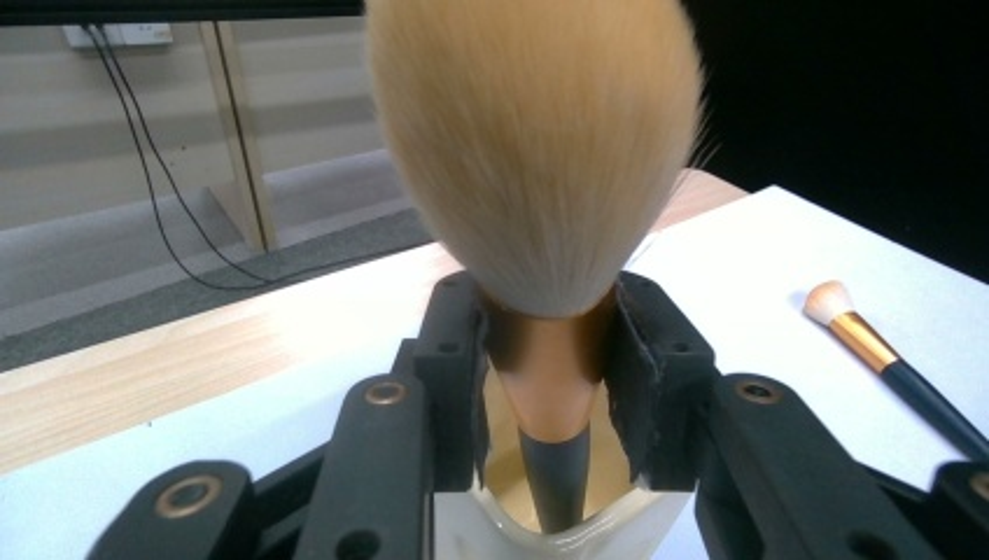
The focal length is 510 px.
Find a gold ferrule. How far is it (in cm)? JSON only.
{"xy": [544, 351], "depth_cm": 9.1}
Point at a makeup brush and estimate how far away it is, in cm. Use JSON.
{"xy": [829, 309], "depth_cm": 36.4}
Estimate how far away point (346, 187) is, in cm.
154.2
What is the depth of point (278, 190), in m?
1.392
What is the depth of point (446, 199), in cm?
7.2
